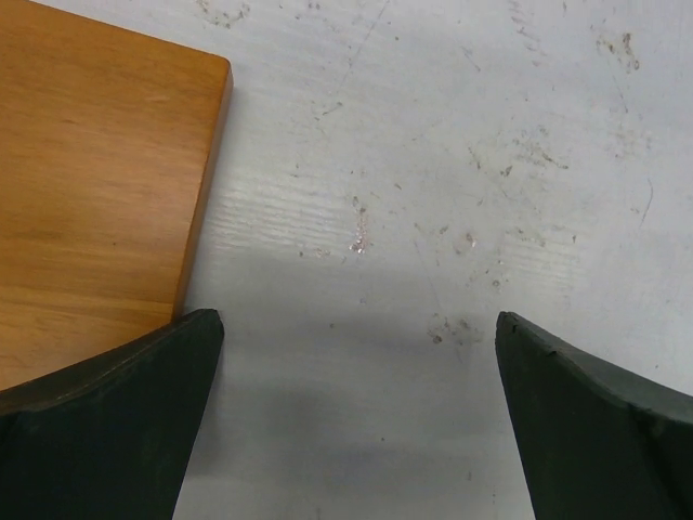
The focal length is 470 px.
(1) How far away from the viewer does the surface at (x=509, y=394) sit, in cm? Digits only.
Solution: 13.0
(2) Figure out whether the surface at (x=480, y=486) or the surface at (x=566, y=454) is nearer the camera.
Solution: surface at (x=566, y=454)
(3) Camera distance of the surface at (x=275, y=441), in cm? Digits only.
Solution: 15.8
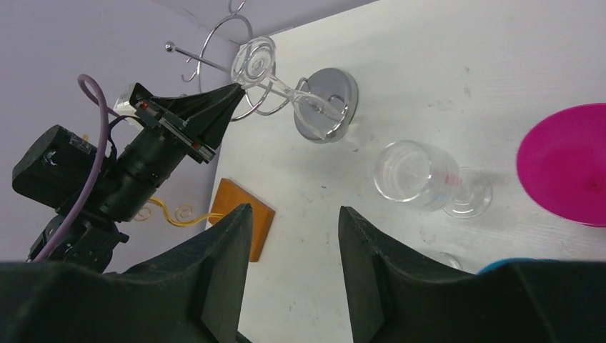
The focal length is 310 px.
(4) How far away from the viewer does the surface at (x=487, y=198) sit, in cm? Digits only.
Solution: 39.1
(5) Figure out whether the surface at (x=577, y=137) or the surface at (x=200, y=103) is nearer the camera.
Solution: surface at (x=577, y=137)
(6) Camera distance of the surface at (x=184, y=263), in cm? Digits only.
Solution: 7.7
